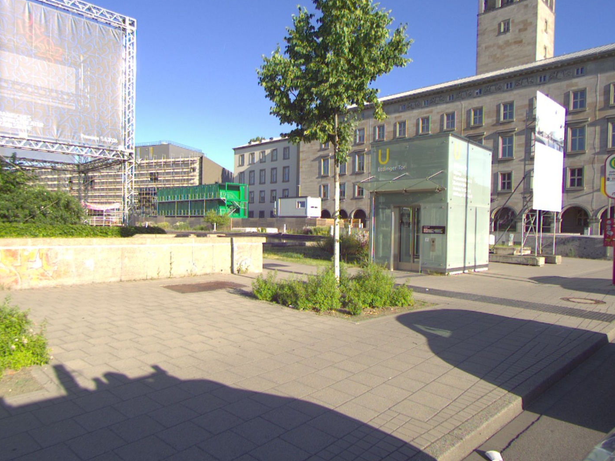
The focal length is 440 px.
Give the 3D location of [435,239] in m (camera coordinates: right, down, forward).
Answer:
(3.94, 0.28, 14.15)

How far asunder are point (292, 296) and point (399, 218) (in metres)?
8.59

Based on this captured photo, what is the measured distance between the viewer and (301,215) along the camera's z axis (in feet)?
209

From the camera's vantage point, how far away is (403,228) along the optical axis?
1575 centimetres

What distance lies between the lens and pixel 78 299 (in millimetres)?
6866

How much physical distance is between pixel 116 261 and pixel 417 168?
383 inches

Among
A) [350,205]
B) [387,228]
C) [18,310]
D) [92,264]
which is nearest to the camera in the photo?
[18,310]

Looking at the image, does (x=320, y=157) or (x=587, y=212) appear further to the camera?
(x=320, y=157)

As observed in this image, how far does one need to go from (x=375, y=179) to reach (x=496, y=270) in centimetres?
512

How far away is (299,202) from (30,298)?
57.6 m

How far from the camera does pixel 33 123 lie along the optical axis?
13.4 m

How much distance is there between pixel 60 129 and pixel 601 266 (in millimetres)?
21630

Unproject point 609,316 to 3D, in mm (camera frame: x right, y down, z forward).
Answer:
(4982, 1375, 7852)

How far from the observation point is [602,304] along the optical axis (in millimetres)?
9078

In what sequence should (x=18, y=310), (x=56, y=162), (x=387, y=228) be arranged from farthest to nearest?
(x=56, y=162)
(x=387, y=228)
(x=18, y=310)

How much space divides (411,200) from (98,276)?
9898 millimetres

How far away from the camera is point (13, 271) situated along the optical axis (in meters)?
7.49

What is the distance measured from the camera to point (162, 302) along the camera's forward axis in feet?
23.2

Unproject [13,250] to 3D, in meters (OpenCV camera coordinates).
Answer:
(-5.42, 0.36, 7.49)

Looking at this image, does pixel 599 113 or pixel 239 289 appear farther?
pixel 599 113

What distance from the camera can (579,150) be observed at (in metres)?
51.2

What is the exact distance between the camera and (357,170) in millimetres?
70762

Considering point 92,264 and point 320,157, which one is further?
point 320,157
